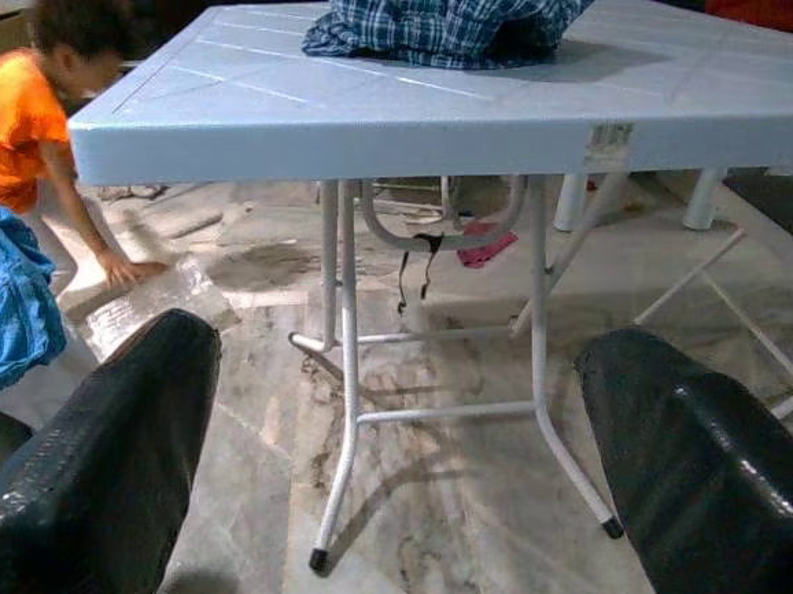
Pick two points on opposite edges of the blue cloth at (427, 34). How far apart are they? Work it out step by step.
True span ≈ 25.6 cm
Edge pixels: (306, 34), (561, 34)
Span in pixels = 561 - 306 = 255 px
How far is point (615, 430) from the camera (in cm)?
9.0
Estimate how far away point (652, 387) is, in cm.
7.9
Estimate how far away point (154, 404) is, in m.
0.072
